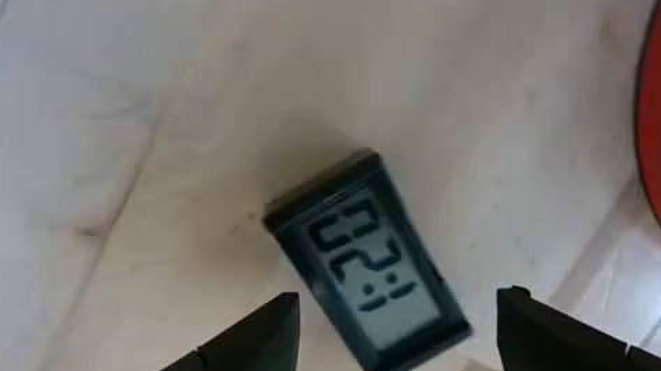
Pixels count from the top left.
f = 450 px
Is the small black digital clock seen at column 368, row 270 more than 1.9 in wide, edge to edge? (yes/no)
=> No.
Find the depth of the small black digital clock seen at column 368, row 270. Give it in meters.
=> About 0.129 m.
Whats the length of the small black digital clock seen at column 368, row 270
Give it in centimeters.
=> About 6.5 cm.
